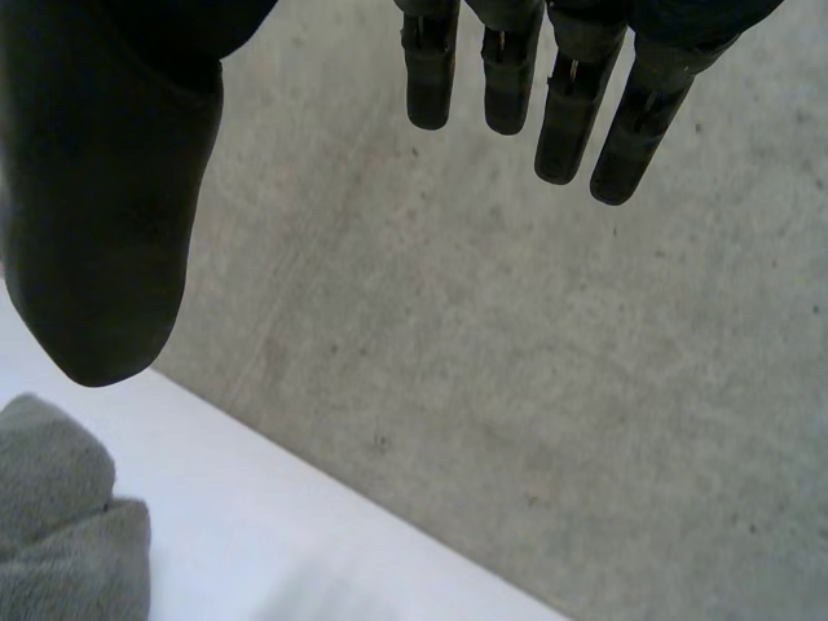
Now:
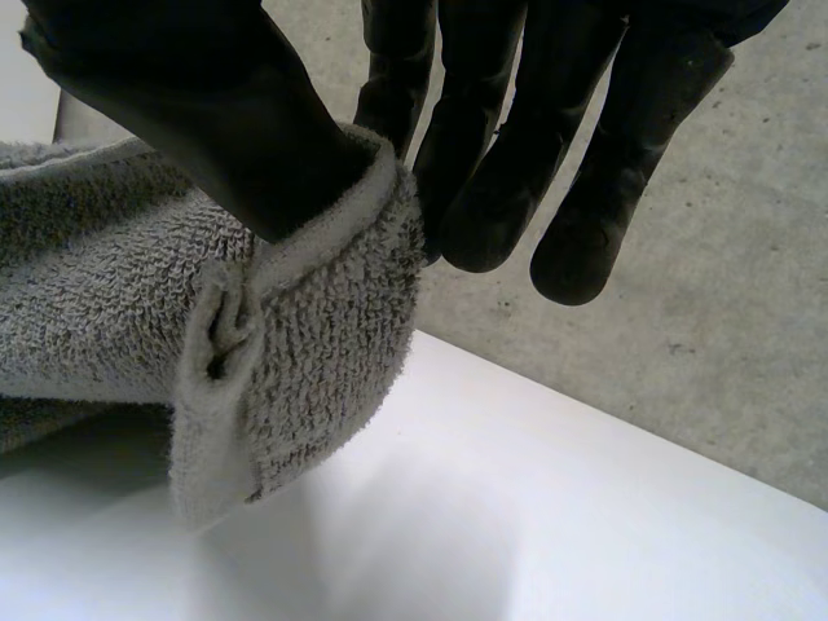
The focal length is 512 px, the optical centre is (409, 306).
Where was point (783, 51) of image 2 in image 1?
[637, 252]
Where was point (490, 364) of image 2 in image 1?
[361, 499]
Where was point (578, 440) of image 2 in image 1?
[431, 597]
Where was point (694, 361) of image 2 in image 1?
[548, 516]
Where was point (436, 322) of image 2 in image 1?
[313, 449]
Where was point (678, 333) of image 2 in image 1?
[536, 487]
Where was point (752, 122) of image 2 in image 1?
[610, 307]
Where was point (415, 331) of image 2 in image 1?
[291, 457]
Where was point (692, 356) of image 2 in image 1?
[547, 511]
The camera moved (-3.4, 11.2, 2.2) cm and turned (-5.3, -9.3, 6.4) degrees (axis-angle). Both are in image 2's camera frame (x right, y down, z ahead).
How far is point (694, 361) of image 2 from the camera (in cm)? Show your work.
Same point in image 1: (548, 516)
Lens distortion: small
Without the rotation = (548, 516) rotated by (5.3, 9.3, -6.4) degrees = (657, 452)
Parallax in y = 452 - 361 = 91 px
Pixels from centre = 452 - 306 = 146 px
Depth = (focal length * move down - pixels from centre * move ahead) / parallax = (512 * 11.2 - 146 * 2.2) / 91 = (5734.4 - 321.2) / 91 = 5413.2 / 91 = 59.5 cm
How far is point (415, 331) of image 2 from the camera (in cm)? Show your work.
Same point in image 1: (291, 457)
Lens distortion: small
Without the rotation = (291, 457) rotated by (5.3, 9.3, -6.4) degrees = (392, 411)
Parallax in y = 411 - 331 = 80 px
Pixels from centre = 411 - 306 = 105 px
Depth = (focal length * move down - pixels from centre * move ahead) / parallax = (512 * 11.2 - 105 * 2.2) / 80 = (5734.4 - 231) / 80 = 5503.4 / 80 = 68.8 cm
